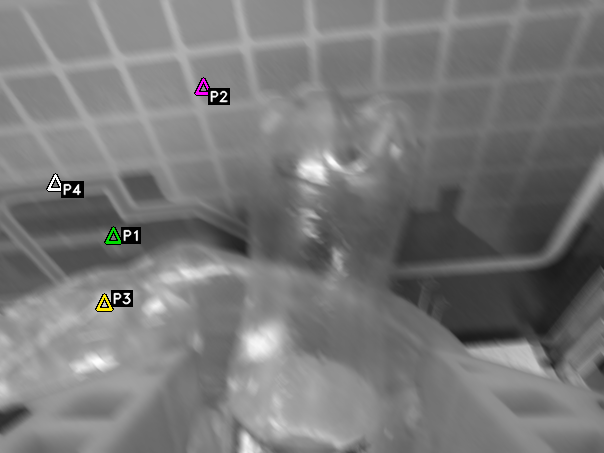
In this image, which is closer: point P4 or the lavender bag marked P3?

the lavender bag marked P3

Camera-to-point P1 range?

31.4 centimeters

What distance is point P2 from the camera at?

22.4 centimeters

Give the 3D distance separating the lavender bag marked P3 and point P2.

13.7 centimeters

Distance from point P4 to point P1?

6.2 centimeters

